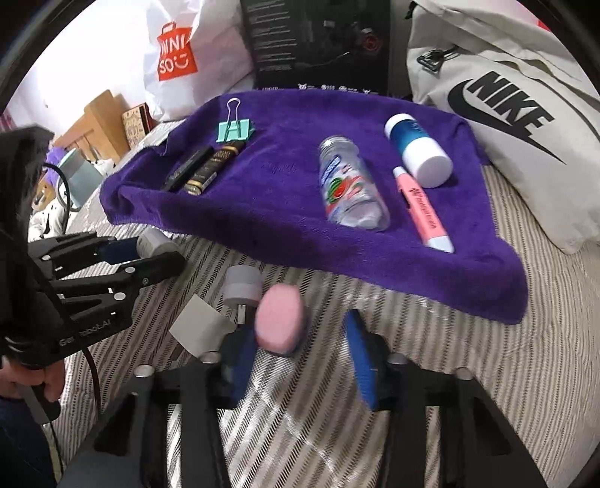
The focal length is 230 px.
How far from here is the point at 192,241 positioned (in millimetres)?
171

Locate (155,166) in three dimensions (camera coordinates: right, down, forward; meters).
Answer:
(-0.170, -0.102, 0.208)

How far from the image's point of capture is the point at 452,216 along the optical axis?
15.1 cm

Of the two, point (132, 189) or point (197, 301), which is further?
point (132, 189)

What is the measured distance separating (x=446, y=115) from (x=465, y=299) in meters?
0.20

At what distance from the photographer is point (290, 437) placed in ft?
0.31

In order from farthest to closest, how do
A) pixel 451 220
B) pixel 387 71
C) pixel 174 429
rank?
pixel 387 71, pixel 451 220, pixel 174 429

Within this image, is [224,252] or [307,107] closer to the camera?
[224,252]

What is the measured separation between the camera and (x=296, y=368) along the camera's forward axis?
4.57 inches

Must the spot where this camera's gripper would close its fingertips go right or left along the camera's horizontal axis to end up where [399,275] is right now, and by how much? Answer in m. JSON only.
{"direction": "right", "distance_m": 0.051}

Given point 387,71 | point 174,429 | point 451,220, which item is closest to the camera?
point 174,429

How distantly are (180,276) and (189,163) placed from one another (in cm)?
12.8

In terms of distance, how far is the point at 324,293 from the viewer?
0.451 ft

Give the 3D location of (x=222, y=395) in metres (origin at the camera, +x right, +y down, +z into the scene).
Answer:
(-0.027, 0.047, 0.063)

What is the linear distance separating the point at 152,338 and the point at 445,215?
23.7cm

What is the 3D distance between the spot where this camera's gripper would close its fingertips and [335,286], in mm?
26

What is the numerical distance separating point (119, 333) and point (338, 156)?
0.22 metres

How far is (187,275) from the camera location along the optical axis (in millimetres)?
156

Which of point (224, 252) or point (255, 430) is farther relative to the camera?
point (224, 252)

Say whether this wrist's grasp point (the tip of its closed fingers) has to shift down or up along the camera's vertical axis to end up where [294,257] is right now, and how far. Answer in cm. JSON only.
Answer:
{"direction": "up", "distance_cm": 3.5}

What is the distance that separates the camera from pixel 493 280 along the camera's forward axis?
92 millimetres

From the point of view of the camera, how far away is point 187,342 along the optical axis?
10.6 centimetres

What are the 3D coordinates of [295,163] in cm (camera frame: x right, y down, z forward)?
(-0.9, -8.3, 19.8)

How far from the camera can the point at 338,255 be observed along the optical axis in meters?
0.13

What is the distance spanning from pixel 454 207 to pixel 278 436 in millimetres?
199

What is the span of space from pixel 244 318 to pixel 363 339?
63 millimetres

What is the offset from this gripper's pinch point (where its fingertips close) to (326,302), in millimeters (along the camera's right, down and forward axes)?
(12, -8, 6)
